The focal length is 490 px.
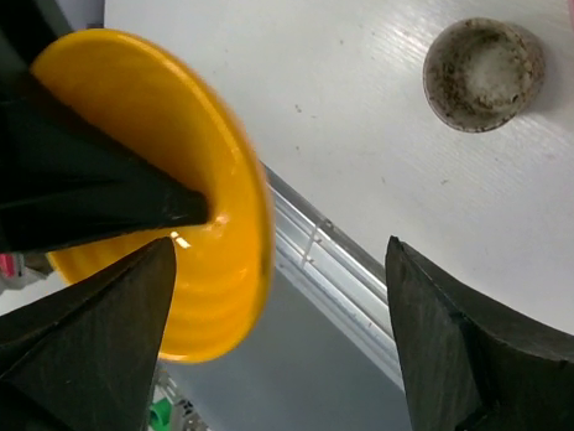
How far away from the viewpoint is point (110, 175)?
181mm

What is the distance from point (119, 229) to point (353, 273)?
327 mm

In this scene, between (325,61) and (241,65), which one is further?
(241,65)

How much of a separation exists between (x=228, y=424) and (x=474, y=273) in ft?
1.775

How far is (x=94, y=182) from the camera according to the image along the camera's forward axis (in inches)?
7.21

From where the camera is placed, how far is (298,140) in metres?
0.488

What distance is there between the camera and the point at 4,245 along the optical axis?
185mm

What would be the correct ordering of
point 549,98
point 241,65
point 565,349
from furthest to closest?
1. point 241,65
2. point 549,98
3. point 565,349

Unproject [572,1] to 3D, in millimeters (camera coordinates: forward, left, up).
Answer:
(263, -161, 120)

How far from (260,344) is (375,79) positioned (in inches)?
15.32

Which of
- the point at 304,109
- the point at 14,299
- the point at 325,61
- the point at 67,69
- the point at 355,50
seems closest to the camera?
the point at 67,69

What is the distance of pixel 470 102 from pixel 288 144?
204mm

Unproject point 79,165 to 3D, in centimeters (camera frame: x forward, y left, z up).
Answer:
(17.9, 7.6, 1.9)

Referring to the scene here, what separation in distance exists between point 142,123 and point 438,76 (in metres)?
0.226

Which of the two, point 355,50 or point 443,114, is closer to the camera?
point 443,114

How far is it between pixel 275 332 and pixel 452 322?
546 mm

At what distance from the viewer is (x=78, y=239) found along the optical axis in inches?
7.50

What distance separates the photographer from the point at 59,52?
0.167 metres

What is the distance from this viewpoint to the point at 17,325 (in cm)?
8.2

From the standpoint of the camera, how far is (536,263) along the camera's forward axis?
13.91 inches

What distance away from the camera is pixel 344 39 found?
0.411m

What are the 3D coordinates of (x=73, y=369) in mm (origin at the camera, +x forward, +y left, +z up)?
(85, 37, -26)

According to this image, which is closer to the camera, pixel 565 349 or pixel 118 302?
pixel 565 349
